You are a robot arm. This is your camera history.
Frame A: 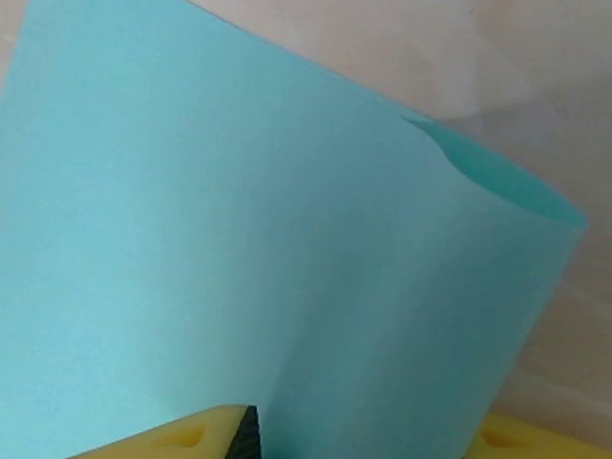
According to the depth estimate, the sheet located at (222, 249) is 0.101 metres from the camera.
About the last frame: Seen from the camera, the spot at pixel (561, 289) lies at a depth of 0.085 metres.
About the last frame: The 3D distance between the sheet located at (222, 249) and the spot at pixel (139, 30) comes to 0.035 metres.
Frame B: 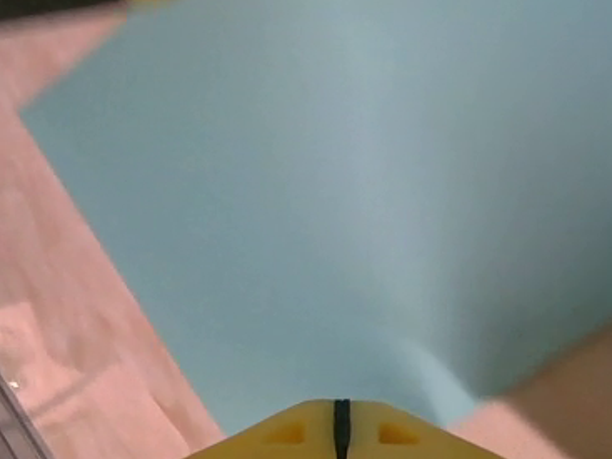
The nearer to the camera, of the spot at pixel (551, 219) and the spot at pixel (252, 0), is the spot at pixel (551, 219).
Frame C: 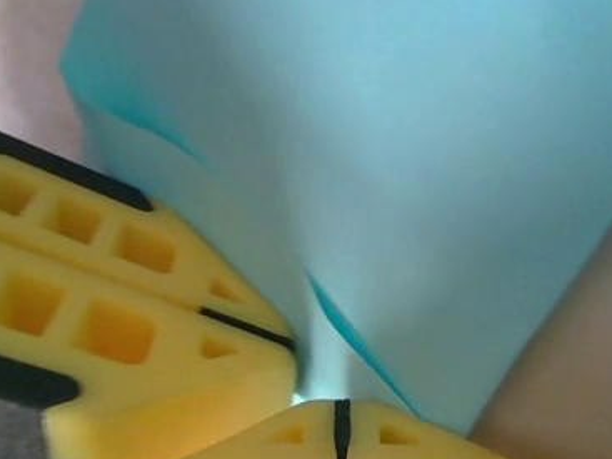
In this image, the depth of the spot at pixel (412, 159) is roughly 0.080 metres.
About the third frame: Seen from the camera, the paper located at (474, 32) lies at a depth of 0.069 metres.
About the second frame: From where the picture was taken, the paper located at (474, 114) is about 0.094 metres away.
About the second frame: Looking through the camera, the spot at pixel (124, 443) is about 0.214 metres away.
